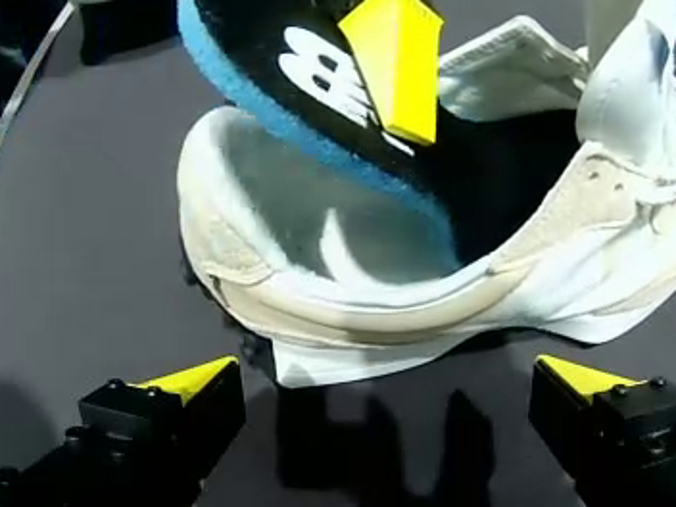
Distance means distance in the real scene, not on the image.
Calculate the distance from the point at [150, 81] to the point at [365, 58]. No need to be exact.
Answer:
26 centimetres
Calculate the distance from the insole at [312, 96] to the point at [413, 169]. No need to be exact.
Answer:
3 centimetres
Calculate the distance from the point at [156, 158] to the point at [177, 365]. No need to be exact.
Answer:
13 centimetres
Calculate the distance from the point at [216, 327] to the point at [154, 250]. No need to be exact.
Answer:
6 centimetres
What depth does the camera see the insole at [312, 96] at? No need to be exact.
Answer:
8 centimetres
